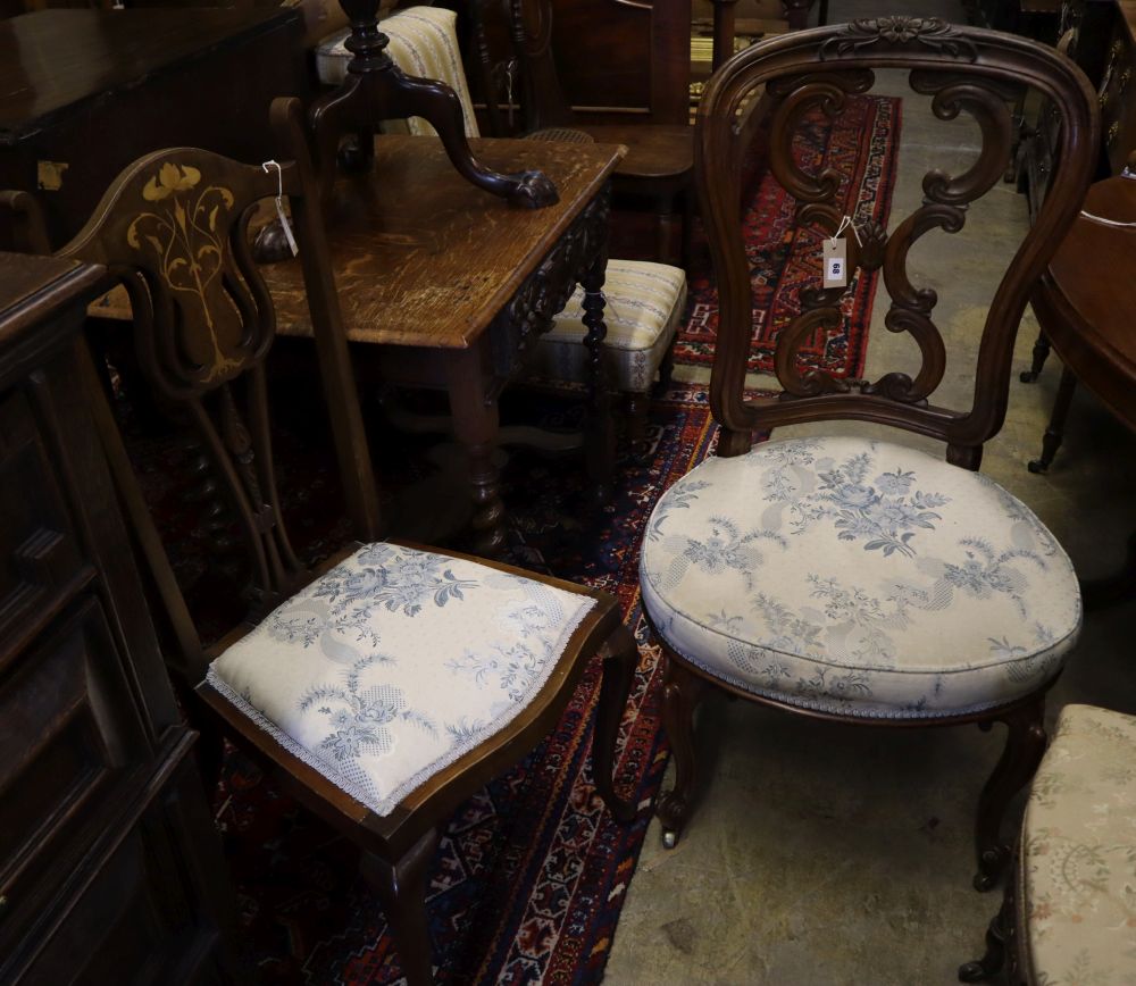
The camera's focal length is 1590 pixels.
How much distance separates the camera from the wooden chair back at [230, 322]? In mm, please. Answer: Estimated at 1698 mm.
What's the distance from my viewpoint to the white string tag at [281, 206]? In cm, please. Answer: 177.4 cm or so.
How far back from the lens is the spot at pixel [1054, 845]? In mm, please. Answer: 1536 mm from the camera.
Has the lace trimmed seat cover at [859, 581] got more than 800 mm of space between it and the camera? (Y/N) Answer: Y
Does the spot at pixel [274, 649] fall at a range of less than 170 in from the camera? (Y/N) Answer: Y
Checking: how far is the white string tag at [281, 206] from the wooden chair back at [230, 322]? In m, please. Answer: About 0.162 m, straight-line.
